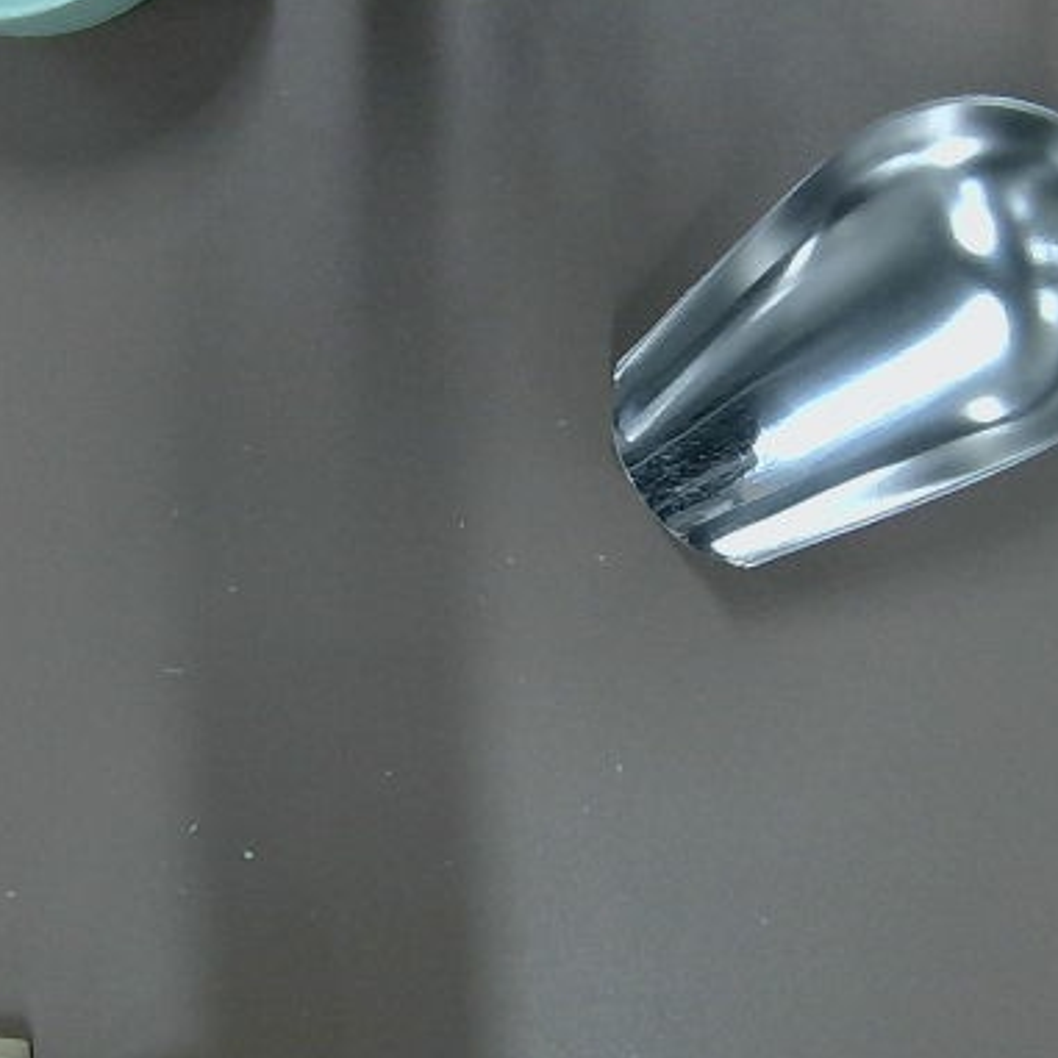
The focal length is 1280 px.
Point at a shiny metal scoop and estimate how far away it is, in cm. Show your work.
Position in the image: (942, 301)
Opposite edges: (909, 111), (1053, 442)
Apparent span = √((1053 − 909)² + (442 − 111)²) = 361 px
Actual span ≈ 9.7 cm
Distance = focal length × actual span / apparent span = 1280 × 9.7 / 361 = 34.4 cm
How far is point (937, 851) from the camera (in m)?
0.375
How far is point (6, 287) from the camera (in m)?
0.415
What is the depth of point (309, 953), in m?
0.399
